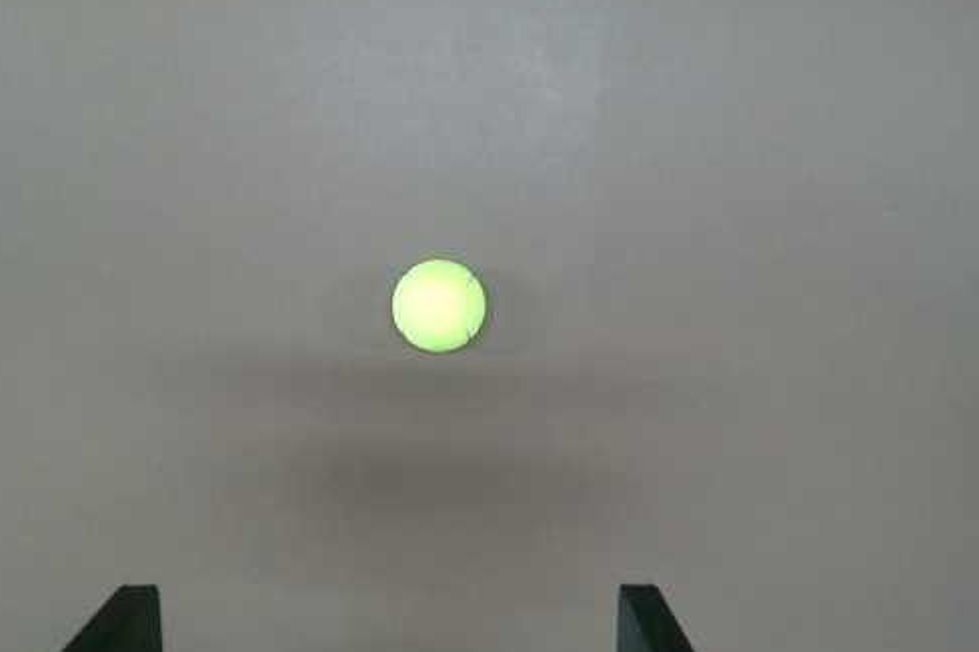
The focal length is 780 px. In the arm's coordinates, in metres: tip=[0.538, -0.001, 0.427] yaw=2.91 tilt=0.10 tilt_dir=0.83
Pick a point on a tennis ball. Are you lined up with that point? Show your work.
Tennis ball: at (441, 305)
Where the gripper would land: (452, 299)
Gap right in the picture ≈ -0.007 m
Gap up in the picture ≈ -0.004 m
Picture right, in the arm's axes = (cos(yaw), sin(yaw)) = (cos(2.91), sin(2.91)) = (-0.973, 0.230)
Picture up, in the arm's axes = (-sin(yaw), cos(yaw)) = (-0.230, -0.973)
Move = gap right * picture right + gap up * picture up = -0.007 * (-0.973, 0.230) + (-0.004) * (-0.230, -0.973) = (0.008, 0.002) m
New position = tip + move = (0.538, -0.001) + (0.008, 0.002) = (0.546, 0.001) m
Distance to move = sqrt(0.008^2 + 0.002^2) = 0.008 m
Lined up (within 0.02 m)? 0.008 < 0.02, so yes
